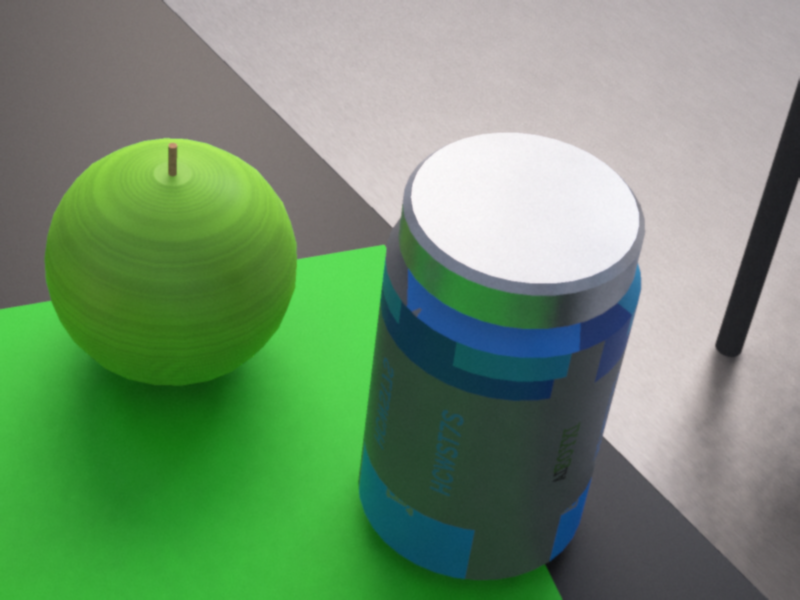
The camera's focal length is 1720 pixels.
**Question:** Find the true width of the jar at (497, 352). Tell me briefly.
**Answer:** Roughly 2.4 in.

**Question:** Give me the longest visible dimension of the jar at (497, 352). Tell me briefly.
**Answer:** About 4.8 in, I think.

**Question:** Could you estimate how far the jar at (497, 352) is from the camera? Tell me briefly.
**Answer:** Approximately 16.0 in.

